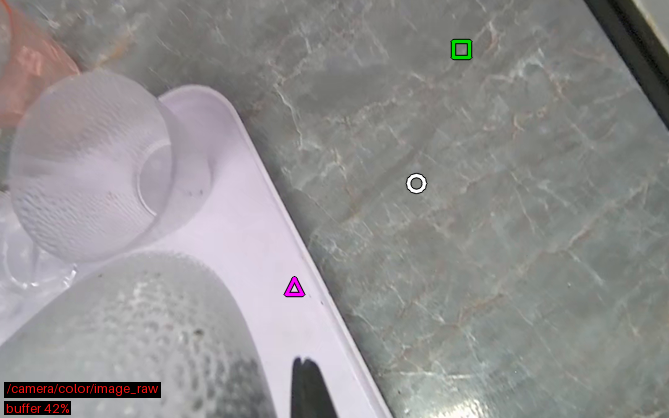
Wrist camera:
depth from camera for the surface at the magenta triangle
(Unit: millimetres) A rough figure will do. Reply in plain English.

The surface at the magenta triangle is at a depth of 261 millimeters.

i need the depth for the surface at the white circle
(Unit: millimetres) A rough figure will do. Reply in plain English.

Looking through the camera, the surface at the white circle is about 267 millimeters away.

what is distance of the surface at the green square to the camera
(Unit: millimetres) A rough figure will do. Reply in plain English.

From the viewpoint of this photo, the surface at the green square is 268 millimeters away.

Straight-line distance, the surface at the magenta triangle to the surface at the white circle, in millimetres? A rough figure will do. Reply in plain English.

As the crow flies, the surface at the magenta triangle to the surface at the white circle is 95 millimeters.

